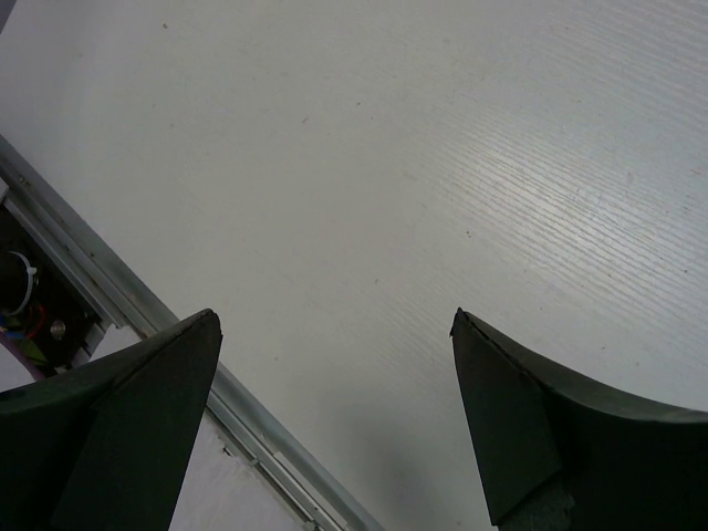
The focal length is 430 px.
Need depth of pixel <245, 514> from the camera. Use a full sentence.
Pixel <245, 514> is at a depth of 33 cm.

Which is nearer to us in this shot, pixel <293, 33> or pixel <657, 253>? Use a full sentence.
Of the two, pixel <293, 33> and pixel <657, 253>, the one nearest the camera is pixel <657, 253>.

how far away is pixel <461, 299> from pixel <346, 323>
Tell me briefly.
Straight-line distance, pixel <346, 323> to pixel <461, 299>: 9 cm.

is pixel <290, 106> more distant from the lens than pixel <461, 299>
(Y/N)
Y.

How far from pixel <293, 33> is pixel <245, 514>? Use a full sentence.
The straight-line distance between pixel <245, 514> and pixel <293, 33> is 39 cm.

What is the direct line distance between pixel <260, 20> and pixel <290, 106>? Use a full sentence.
Pixel <260, 20> and pixel <290, 106> are 9 cm apart.

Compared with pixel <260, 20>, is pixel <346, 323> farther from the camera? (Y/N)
N.

